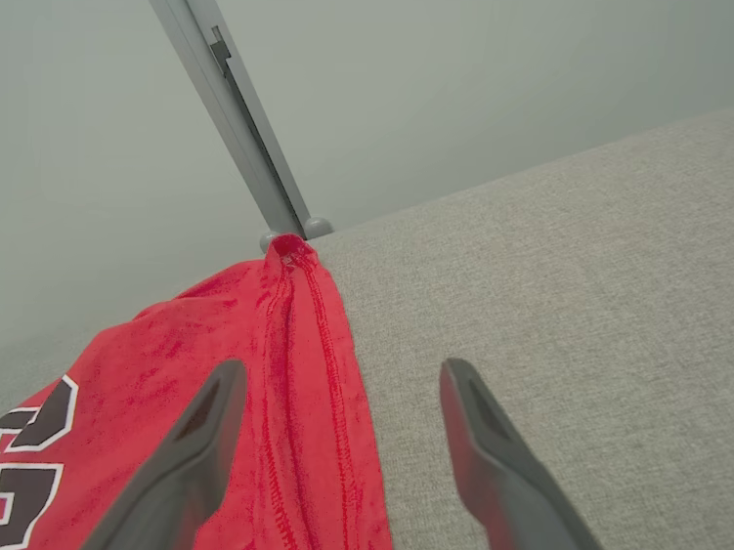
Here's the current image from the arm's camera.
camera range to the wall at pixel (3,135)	61.3 centimetres
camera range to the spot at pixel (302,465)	19.0 centimetres
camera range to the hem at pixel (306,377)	23.3 centimetres
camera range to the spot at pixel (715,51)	59.4 centimetres
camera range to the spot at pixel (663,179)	29.6 centimetres
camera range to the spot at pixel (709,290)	21.1 centimetres
